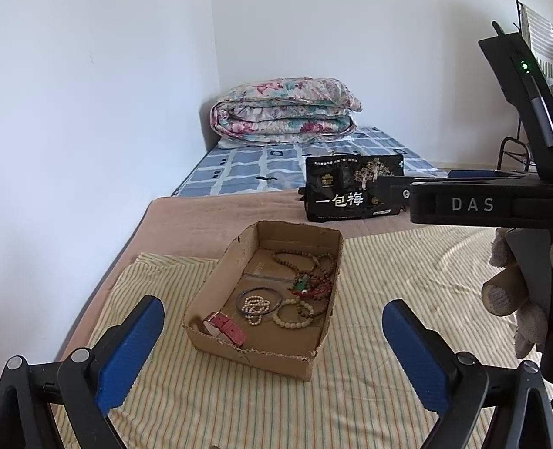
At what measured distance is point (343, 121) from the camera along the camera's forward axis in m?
1.25

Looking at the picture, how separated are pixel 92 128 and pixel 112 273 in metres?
0.30

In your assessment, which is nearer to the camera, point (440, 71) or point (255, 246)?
point (255, 246)

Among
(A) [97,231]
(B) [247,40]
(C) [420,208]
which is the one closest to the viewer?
(C) [420,208]

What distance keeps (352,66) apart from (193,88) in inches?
41.31

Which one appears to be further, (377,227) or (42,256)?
(377,227)

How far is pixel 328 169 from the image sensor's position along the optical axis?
1.856 ft

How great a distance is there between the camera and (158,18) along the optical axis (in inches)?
25.18

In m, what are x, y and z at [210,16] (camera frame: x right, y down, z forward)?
(-0.397, -1.281, 1.246)

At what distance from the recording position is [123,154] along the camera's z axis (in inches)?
22.23

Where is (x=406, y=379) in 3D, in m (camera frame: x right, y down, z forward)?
(0.163, 0.193, 0.264)

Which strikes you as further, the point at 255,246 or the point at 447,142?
the point at 447,142

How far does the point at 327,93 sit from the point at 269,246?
0.95 meters

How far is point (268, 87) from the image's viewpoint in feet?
3.80

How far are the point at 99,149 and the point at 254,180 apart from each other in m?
0.51

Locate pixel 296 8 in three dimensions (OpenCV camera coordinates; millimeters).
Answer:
(137, -1364, 1291)

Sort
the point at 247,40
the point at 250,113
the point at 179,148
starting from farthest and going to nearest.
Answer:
the point at 247,40, the point at 250,113, the point at 179,148

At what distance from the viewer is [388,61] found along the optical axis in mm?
1455

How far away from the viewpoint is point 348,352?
1.027 ft

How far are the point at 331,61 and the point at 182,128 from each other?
1.11 m

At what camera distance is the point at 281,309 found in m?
0.39

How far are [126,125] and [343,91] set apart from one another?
3.217ft

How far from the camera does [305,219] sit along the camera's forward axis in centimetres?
62.1
